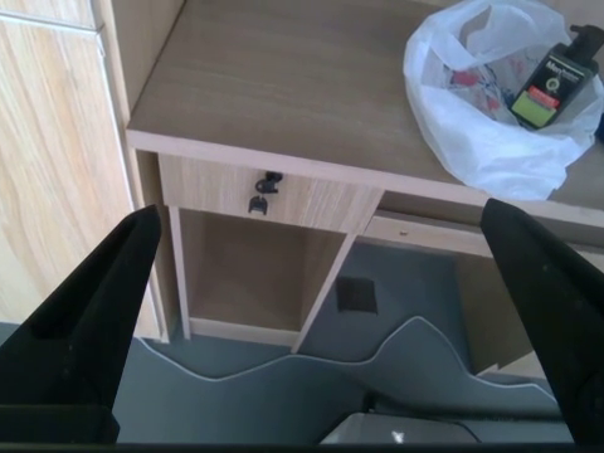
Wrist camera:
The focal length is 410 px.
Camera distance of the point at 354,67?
25.1in

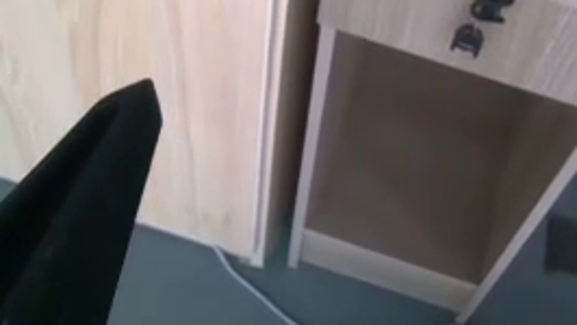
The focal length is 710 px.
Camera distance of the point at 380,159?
43.4in

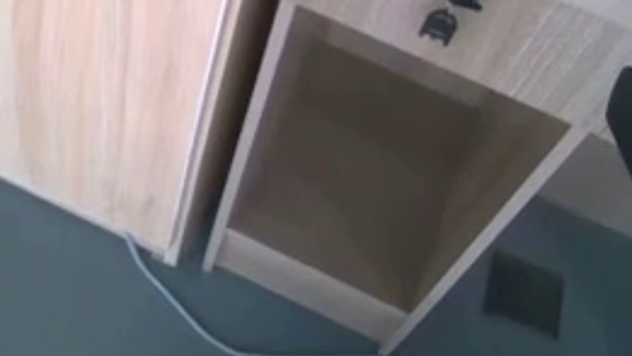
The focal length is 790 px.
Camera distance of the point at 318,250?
42.2in

